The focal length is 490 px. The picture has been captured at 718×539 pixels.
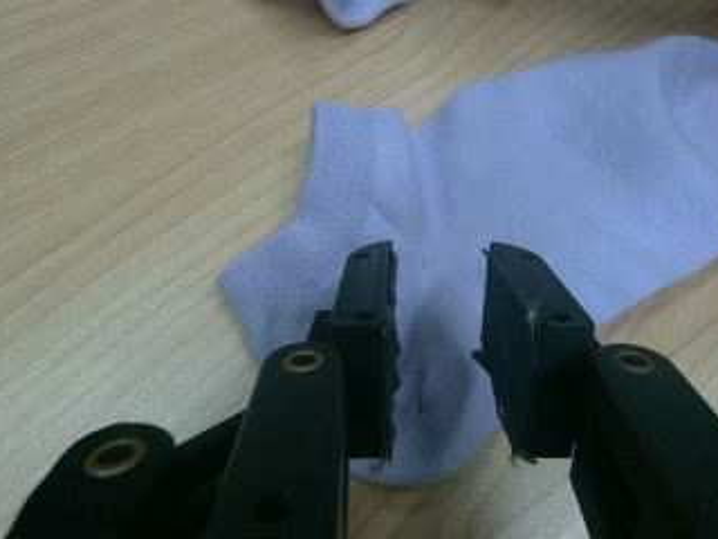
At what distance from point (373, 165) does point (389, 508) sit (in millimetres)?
84

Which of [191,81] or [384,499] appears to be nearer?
[384,499]

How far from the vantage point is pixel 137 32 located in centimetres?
17.4

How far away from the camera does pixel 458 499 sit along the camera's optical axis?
106 millimetres

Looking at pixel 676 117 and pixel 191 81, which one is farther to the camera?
pixel 191 81

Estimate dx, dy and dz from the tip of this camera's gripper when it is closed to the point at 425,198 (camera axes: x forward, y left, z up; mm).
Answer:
(23, -1, 27)

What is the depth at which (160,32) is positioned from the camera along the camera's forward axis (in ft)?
0.571

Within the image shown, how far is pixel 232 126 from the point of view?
155 mm

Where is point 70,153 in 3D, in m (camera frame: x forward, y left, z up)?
(0.150, 0.085, 0.034)

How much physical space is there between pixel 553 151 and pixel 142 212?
0.120 m

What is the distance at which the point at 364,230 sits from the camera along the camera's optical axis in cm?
12.7

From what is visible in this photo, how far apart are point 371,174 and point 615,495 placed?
9.4 cm

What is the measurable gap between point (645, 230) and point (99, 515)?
0.136 meters

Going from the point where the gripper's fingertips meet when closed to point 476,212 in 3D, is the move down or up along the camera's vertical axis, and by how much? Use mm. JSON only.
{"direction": "up", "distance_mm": 23}

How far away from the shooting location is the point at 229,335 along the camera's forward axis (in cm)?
12.4

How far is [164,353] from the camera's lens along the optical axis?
0.122 metres

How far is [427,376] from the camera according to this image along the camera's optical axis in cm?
11.5

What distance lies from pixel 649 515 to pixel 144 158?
149 mm

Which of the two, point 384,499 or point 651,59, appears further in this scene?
point 651,59

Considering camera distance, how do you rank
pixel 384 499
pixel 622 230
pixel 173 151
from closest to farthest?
1. pixel 384 499
2. pixel 622 230
3. pixel 173 151

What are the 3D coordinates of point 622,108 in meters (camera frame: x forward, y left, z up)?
(0.139, -0.079, 0.048)

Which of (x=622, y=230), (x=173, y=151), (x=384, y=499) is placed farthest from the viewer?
(x=173, y=151)

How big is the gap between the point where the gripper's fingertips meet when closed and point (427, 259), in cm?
1.8

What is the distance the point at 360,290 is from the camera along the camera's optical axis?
81 mm

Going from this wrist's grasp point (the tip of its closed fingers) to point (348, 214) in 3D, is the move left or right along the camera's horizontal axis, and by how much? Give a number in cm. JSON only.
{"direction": "left", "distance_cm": 2.0}

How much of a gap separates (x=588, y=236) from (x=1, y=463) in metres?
0.151

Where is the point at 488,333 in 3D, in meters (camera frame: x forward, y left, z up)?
(0.097, -0.026, -0.013)
